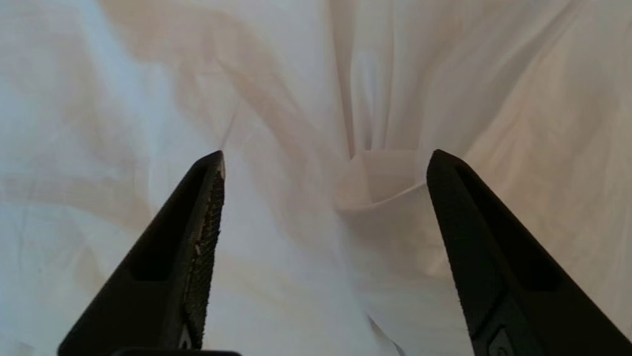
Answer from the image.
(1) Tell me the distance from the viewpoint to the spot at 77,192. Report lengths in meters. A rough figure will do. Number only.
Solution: 0.19
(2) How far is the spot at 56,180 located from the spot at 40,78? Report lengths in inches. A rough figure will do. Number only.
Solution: 2
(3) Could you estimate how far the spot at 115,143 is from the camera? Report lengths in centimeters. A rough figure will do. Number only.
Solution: 20
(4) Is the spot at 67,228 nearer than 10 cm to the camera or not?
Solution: no
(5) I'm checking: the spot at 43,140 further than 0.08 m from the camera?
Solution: yes
